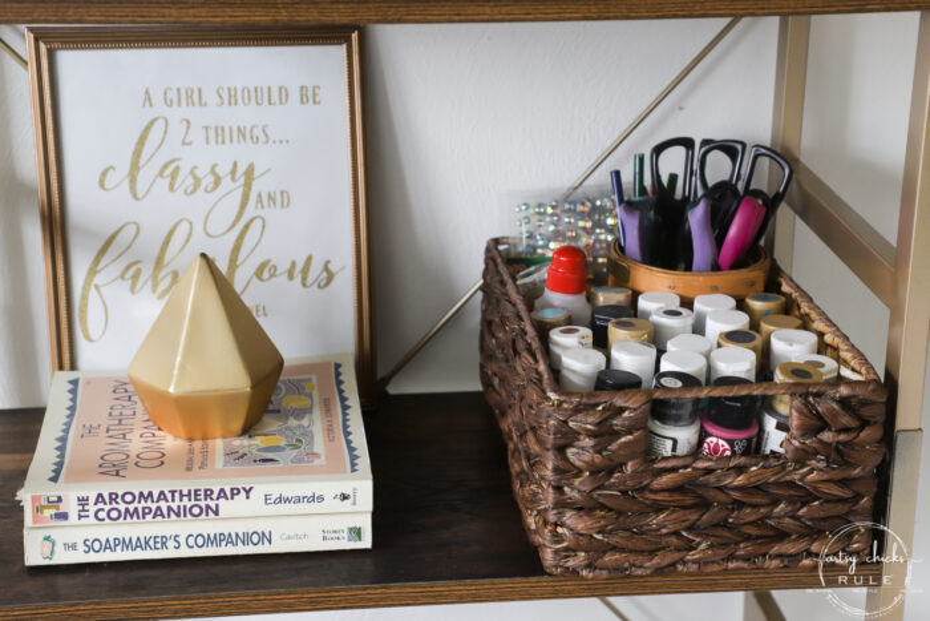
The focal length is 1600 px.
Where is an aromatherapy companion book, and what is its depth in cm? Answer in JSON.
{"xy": [198, 474], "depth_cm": 116.2}
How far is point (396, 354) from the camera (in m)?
1.42
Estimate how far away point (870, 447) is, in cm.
111.4
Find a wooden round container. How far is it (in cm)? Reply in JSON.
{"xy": [687, 278], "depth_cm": 122.7}
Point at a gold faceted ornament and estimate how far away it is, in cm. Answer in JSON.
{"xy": [205, 359], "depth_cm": 119.4}
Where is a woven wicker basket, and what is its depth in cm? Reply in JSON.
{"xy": [676, 495], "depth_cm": 110.9}
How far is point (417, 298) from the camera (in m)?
1.40
